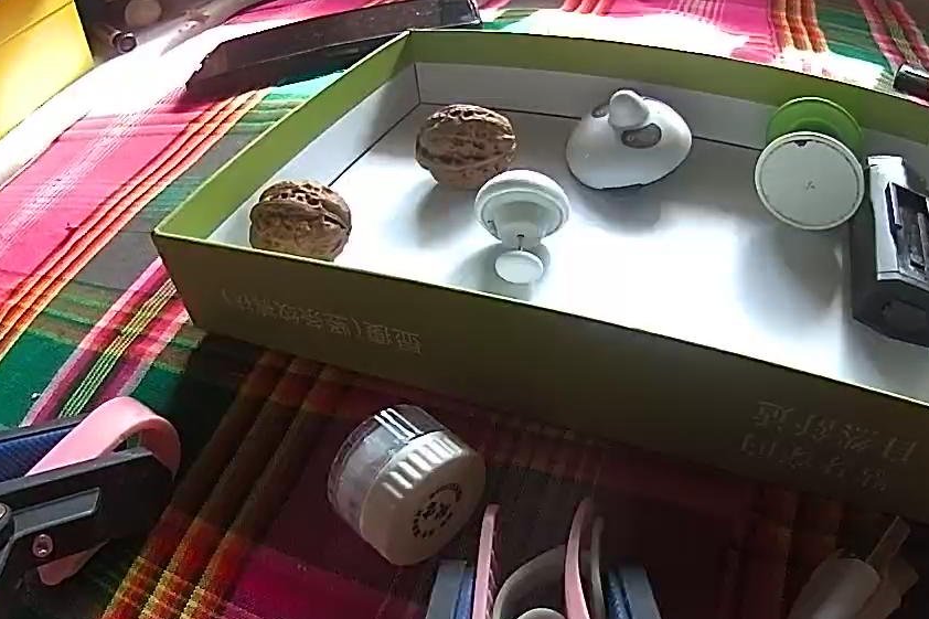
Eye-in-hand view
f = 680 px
[request] Which side of the black phone, right or left in the camera view, faces away from the walnut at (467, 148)?
[reply] Left
[request] Is it untrue that the black phone is not left of the walnut?
[reply] Yes
[request] If you set aside whichever of the black phone and the walnut is farther from the camera, is the walnut what remains?
[reply] Yes
[request] If a grayscale depth render shows close things white and distant things black, which would be blacker, the walnut or the black phone?
[reply] The black phone
[request] If a gradient fades the image to black at its top edge, which of the walnut or the black phone would be dimmed more?
[reply] The black phone
